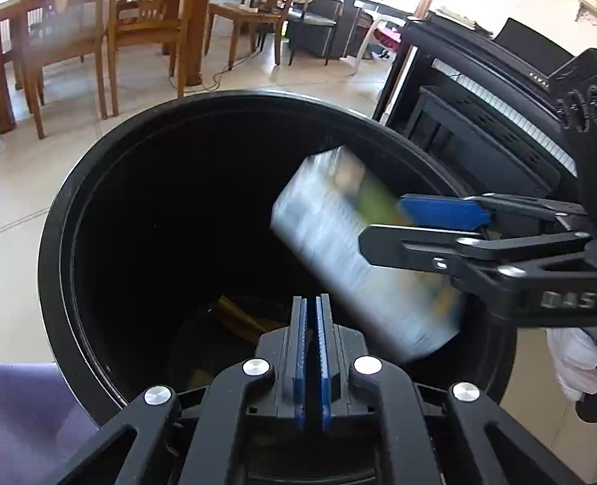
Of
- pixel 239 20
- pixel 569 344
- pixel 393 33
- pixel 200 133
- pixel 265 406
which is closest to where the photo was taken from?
pixel 265 406

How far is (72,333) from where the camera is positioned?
0.090 meters

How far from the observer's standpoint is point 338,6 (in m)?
2.174

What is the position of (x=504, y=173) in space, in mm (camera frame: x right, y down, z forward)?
(795, -261, 1015)

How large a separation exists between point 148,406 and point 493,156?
1.293 meters

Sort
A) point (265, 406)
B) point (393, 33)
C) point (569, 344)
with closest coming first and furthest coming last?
point (265, 406)
point (569, 344)
point (393, 33)

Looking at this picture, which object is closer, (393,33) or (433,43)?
(433,43)

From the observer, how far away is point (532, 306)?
0.239 feet

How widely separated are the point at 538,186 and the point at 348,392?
3.968 feet

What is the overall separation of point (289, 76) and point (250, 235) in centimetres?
222.1

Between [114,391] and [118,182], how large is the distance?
0.123 metres

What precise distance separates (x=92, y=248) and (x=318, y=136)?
194mm

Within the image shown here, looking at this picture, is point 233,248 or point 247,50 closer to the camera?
point 233,248

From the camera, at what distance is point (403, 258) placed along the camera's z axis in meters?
0.122

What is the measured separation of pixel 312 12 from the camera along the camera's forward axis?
2182 mm

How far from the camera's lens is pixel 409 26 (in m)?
1.224

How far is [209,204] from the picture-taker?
9.65 inches

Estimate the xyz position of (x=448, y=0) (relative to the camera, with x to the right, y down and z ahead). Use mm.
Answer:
(943, -1538, 1400)

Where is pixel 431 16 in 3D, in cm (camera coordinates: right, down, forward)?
(63.1, -107.8, 112.8)

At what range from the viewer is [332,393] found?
7.2 centimetres

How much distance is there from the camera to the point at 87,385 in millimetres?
81

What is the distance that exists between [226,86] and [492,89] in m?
1.530

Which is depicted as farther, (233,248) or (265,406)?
(233,248)
